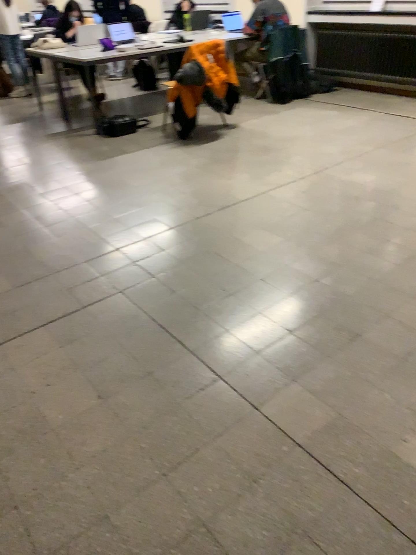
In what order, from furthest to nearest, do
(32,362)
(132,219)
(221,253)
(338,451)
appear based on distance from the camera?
(132,219), (221,253), (32,362), (338,451)

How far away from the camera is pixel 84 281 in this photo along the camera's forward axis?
2420mm

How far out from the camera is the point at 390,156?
3.86m

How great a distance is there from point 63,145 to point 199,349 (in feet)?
11.1

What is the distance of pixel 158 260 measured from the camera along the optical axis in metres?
2.57

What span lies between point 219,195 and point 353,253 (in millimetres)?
1157

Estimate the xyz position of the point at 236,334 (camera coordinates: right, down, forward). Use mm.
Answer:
(126, 270, 2000)

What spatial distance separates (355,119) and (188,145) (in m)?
1.87

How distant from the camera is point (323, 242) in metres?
2.64

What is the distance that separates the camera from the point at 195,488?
1396mm

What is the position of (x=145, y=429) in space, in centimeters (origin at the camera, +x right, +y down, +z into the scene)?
(-21, 55, 159)

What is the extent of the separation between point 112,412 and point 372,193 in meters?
2.40

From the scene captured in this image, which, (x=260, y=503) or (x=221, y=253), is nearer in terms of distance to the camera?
(x=260, y=503)

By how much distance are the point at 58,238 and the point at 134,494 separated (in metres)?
1.85

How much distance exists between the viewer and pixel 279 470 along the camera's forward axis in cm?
143

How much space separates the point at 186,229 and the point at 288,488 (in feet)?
5.83

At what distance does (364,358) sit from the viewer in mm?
1832

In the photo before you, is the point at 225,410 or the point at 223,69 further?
the point at 223,69

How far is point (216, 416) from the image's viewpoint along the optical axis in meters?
1.63

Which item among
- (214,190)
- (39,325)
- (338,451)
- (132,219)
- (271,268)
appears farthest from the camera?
(214,190)

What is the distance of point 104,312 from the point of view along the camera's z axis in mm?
2180

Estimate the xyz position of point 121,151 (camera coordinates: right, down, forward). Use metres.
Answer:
(-0.80, -1.12, 4.30)
